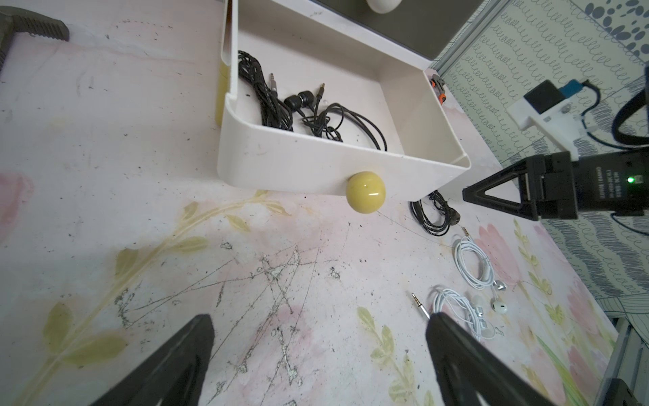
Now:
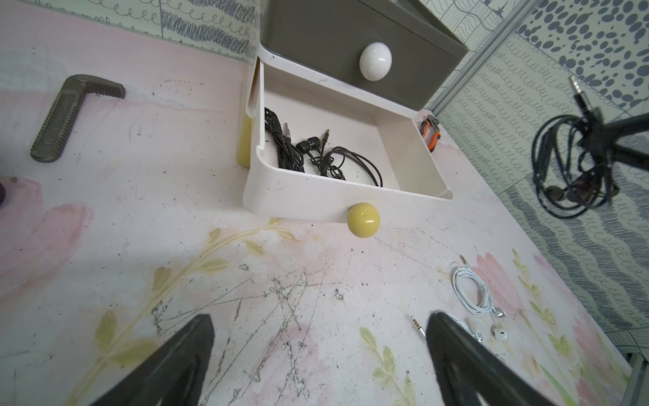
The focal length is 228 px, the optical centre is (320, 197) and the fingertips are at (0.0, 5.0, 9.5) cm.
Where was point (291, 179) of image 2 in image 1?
[275, 140]
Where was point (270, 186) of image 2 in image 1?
[248, 150]
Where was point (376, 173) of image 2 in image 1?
[380, 137]
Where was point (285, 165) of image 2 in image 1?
[270, 125]
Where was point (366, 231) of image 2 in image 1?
[369, 206]
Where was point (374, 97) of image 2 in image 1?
[379, 40]
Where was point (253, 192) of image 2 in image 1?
[228, 157]
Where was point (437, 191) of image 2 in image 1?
[450, 158]
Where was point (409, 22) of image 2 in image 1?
out of view
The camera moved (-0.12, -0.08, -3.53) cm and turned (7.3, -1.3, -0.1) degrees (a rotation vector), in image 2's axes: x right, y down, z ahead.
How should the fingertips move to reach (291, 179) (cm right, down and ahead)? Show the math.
In image 1: (275, 140)
Lens distortion: small
With the camera's turn undone = (275, 140) rotated by (-7.3, 1.3, 0.1) degrees = (281, 170)
Disparity in x = 281 − 291 = -10 px
Pixels from centre = 281 − 320 = -39 px
Depth = (focal length × move right − pixels from centre × move ahead) ÷ disparity = (228 × (-0.12) − (-39) × (-3.53)) ÷ (-10) = (-27.36 − 137.67) ÷ (-10) = -165.03 ÷ (-10) = 16.5 cm
Right of the camera = (x − centre x) × depth ÷ focal length = (291 − 320) × 16.5 ÷ 228 = -2.1 cm
Down from the camera = (y − centre y) × depth ÷ focal length = (179 − 197) × 16.5 ÷ 228 = -1.3 cm
From the fingertips = (right, down, depth) − fingertips = (-2.1, -1.3, 16.5) − (0.0, 5.0, 9.5) = (-2.1, -6.3, 7.0) cm
Would closing now pinch that exact spot? no
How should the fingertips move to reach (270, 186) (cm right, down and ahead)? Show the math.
In image 1: (248, 150)
Lens distortion: small
With the camera's turn undone = (248, 150) rotated by (-7.3, 1.3, 0.1) degrees = (255, 180)
Disparity in x = 255 − 270 = -15 px
Pixels from centre = 255 − 320 = -65 px
Depth = (focal length × move right − pixels from centre × move ahead) ÷ disparity = (228 × (-0.12) − (-65) × (-3.53)) ÷ (-15) = (-27.36 − 229.45) ÷ (-15) = -256.81 ÷ (-15) = 17.1 cm
Right of the camera = (x − centre x) × depth ÷ focal length = (270 − 320) × 17.1 ÷ 228 = -3.8 cm
Down from the camera = (y − centre y) × depth ÷ focal length = (186 − 197) × 17.1 ÷ 228 = -0.8 cm
From the fingertips = (right, down, depth) − fingertips = (-3.8, -0.8, 17.1) − (0.0, 5.0, 9.5) = (-3.8, -5.8, 7.6) cm
Would closing now pinch that exact spot? no
